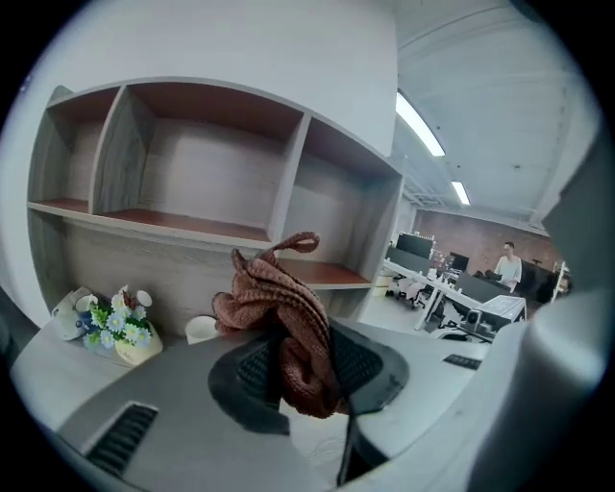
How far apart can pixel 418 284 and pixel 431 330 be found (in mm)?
1025

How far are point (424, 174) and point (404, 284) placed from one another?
260.0 cm

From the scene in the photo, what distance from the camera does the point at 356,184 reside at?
39.9 centimetres

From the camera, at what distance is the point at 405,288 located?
273.5cm

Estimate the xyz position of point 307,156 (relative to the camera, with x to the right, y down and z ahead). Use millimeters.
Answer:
(-3, -218, 319)

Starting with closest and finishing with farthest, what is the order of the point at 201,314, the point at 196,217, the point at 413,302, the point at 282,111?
the point at 282,111, the point at 196,217, the point at 201,314, the point at 413,302

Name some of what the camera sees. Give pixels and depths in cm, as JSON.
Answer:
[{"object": "bunched brown cloth", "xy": [277, 304], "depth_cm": 8.2}]

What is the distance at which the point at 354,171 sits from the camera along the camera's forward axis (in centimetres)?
36.2

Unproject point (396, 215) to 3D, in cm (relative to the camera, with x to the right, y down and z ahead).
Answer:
(21.2, -7.3, 31.4)

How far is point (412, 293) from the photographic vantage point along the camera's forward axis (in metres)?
2.591

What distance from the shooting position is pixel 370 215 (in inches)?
14.91

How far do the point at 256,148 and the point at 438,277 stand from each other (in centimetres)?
263.7

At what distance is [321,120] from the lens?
0.614ft

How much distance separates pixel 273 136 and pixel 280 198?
0.587 ft

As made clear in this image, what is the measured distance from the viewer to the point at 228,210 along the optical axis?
0.950 feet

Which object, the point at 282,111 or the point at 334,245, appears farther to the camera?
the point at 334,245

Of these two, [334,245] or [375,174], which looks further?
[334,245]

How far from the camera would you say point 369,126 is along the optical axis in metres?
0.368
